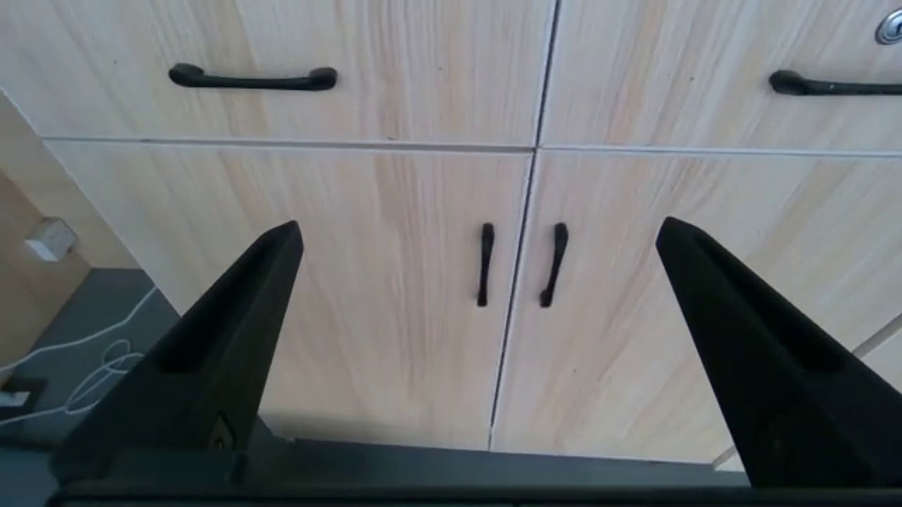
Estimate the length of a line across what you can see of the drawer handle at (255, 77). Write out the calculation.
True size ≈ 13.2 cm
Edges: (168, 75), (335, 80)
Size in pixels = √((335 - 168)² + (80 - 75)²) = 167 px
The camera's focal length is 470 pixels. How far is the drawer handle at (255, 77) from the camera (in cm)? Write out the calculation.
Distance from the camera = focal length × true size / size in pixels = 470 × 13.2 / 167 = 37.1 cm
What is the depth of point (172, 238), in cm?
51.5
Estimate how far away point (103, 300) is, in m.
1.29
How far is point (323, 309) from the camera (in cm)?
59.7
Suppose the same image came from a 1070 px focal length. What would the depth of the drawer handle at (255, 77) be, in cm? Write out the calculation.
Distance from the camera = focal length × true size / size in pixels = 1070 × 13.2 / 167 = 84.6 cm
